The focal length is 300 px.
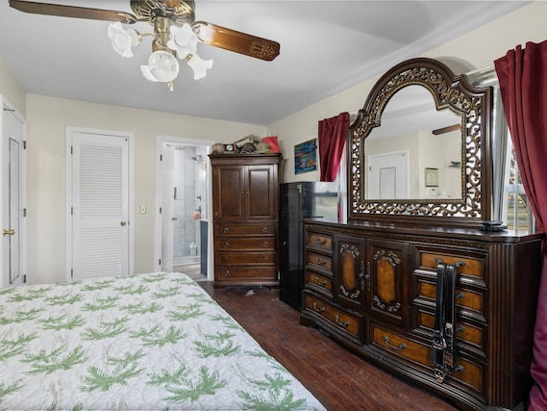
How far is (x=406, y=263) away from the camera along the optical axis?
6.32 ft

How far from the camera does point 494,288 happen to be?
1.50 m

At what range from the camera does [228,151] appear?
4.21 meters

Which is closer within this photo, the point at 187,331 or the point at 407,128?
the point at 187,331

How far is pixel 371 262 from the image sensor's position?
7.10 ft

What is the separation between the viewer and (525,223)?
1.88 metres

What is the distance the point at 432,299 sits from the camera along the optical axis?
180 cm

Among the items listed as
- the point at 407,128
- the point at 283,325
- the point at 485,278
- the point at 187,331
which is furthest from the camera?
the point at 283,325

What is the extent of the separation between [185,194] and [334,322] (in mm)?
4543

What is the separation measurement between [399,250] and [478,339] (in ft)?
2.08

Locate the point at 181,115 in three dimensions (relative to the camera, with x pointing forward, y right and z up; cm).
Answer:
(440, -135, 131)

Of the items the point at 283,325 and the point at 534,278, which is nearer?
the point at 534,278

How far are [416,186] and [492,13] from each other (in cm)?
122

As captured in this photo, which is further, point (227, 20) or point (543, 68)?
point (227, 20)

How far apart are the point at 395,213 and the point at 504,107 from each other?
3.34 feet

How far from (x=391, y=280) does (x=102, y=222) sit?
3631mm

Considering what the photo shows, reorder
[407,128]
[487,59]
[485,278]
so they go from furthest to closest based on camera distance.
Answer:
1. [407,128]
2. [487,59]
3. [485,278]

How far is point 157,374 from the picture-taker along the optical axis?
977 millimetres

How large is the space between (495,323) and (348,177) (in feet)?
5.50

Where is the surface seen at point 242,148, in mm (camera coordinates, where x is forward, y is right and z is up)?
(4233, -434, 808)

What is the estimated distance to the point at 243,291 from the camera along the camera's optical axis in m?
4.12

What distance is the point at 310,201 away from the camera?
339 centimetres

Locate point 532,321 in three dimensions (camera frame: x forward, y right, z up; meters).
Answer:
(1.60, 1.44, -0.64)
